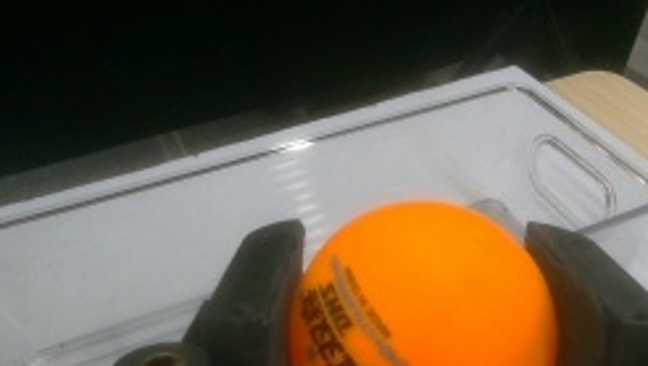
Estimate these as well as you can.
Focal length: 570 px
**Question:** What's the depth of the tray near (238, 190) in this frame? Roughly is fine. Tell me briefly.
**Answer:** The distance from the camera to the tray near (238, 190) is 0.25 m.

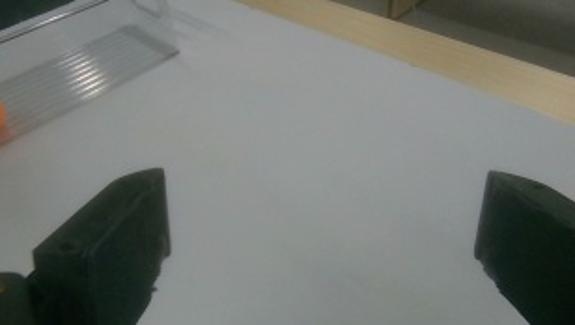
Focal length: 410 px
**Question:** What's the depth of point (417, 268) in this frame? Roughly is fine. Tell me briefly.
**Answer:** The distance from the camera to point (417, 268) is 0.22 m.

